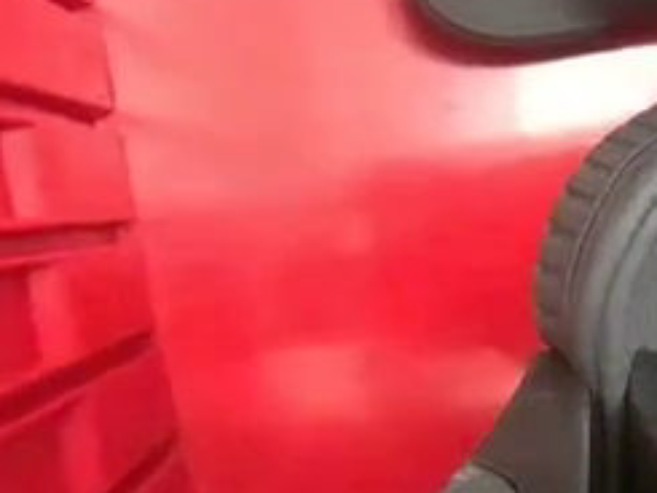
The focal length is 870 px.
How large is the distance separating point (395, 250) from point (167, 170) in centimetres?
7.0

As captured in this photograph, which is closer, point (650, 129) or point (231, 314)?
point (650, 129)

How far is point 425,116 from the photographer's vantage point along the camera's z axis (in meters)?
0.263

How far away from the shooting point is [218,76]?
0.267m

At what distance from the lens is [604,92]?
0.843 feet

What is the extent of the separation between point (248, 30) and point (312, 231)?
6.2 centimetres

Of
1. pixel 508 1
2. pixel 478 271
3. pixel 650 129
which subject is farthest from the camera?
pixel 478 271

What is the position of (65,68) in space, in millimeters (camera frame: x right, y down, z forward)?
(-66, -46, 243)

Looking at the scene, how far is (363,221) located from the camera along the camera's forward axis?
0.266 meters

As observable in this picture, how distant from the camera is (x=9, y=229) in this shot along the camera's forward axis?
0.198m

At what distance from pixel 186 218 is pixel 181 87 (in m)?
0.038

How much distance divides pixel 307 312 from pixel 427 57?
3.32 inches

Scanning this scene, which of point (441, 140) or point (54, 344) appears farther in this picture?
point (441, 140)

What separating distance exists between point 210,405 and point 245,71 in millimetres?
100

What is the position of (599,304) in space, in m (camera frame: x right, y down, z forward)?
(0.030, 0.006, 0.092)

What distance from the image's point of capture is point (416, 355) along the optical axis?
0.874 feet

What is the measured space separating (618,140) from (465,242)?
154 millimetres

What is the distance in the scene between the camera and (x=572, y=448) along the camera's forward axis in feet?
0.241

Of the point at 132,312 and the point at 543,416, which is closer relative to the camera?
the point at 543,416

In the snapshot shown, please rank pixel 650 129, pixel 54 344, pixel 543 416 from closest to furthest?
pixel 543 416 → pixel 650 129 → pixel 54 344

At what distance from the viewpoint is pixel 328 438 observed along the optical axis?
0.886 ft

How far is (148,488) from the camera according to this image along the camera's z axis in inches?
9.65

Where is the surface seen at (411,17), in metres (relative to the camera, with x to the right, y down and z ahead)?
(0.025, -0.069, 0.261)
